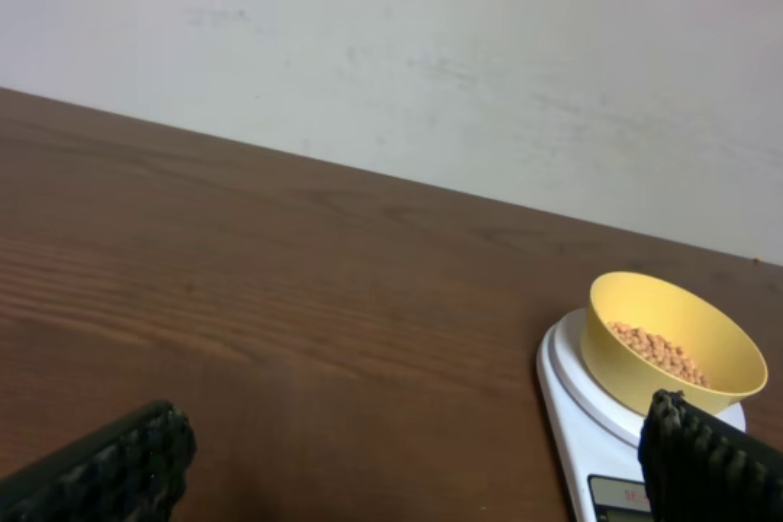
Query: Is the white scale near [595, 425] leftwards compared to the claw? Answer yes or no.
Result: no
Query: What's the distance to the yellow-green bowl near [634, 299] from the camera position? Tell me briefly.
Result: Maybe 14.6 inches.
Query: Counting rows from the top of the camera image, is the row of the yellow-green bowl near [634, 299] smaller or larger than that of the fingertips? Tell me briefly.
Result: The row number is smaller for the yellow-green bowl near [634, 299].
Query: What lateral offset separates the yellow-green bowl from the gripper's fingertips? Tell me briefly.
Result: Best guess: 6.7 inches right.
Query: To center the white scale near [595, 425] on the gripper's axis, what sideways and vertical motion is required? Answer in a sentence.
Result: Move 4.5 inches right and 6.2 inches down.
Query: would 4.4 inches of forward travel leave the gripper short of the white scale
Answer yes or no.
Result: yes
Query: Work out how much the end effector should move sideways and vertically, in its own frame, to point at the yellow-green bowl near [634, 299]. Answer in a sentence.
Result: Shift 6.7 inches right and 4.6 inches down.
